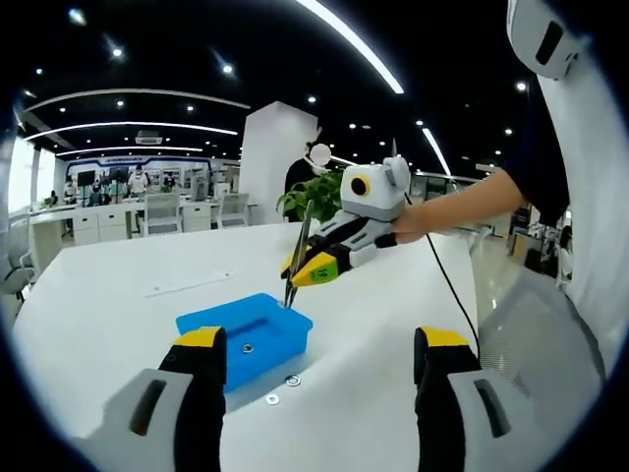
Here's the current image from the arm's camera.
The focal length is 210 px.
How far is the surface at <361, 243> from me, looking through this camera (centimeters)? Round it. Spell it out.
Twenty-two centimetres

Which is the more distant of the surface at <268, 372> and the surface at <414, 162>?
The surface at <414, 162>

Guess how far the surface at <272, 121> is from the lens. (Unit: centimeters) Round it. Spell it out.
Three hundred four centimetres

